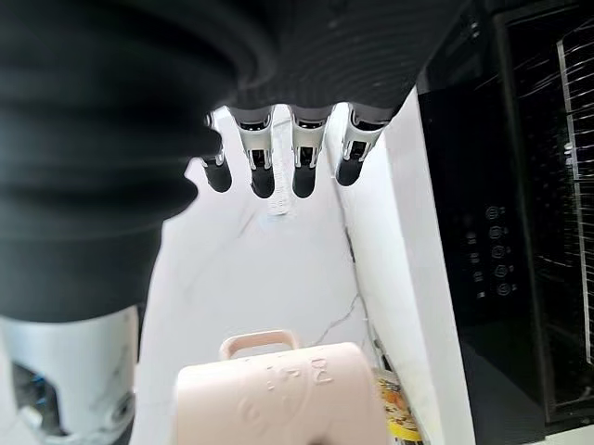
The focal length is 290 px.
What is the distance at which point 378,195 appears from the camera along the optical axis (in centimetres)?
39.9

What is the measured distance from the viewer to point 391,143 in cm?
33.0

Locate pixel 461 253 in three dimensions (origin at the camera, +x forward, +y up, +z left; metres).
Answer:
(0.381, -0.021, -0.232)

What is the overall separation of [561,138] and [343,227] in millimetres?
567

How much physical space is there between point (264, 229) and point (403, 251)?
0.61 m

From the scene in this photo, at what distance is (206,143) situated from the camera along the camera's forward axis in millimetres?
65

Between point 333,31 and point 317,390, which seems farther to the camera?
point 317,390

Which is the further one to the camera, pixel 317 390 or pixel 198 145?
pixel 317 390

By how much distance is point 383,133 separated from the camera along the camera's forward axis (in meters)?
0.33

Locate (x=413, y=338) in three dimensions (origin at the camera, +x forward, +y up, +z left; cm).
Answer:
(40.9, -14.1, -18.2)

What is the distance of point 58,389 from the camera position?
60mm

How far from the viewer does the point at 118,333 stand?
0.06 metres

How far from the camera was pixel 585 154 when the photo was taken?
1.168 feet

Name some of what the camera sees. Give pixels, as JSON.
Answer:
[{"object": "dark panel", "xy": [491, 251]}, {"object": "mug", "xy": [277, 393]}]

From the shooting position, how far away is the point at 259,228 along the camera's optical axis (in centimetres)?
92.9

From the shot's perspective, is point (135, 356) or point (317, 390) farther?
point (317, 390)

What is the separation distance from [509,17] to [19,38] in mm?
474

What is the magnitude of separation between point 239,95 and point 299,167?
0.10 m
